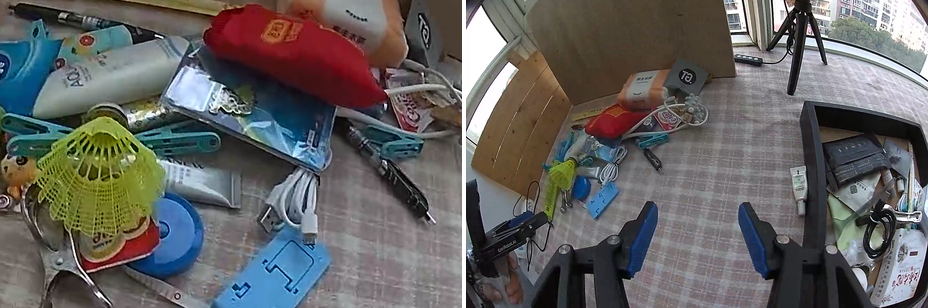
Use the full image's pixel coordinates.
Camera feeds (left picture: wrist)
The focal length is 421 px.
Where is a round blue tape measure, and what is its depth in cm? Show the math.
Pixel: (175, 235)
Edges: (156, 278), (190, 203)
Apparent span = sqrt((190 - 156)**2 + (278 - 203)**2) = 82 px
Real span ~ 4.4 cm
Depth = focal length * real span / apparent span = 421 * 4.4 / 82 = 22.6 cm
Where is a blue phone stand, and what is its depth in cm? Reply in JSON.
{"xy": [272, 293], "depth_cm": 21.5}
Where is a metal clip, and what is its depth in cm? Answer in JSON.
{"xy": [59, 259], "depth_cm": 19.9}
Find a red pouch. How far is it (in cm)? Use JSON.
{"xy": [291, 55], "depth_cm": 21.0}
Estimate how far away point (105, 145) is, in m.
0.19
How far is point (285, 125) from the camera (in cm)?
23.8
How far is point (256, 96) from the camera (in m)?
0.24
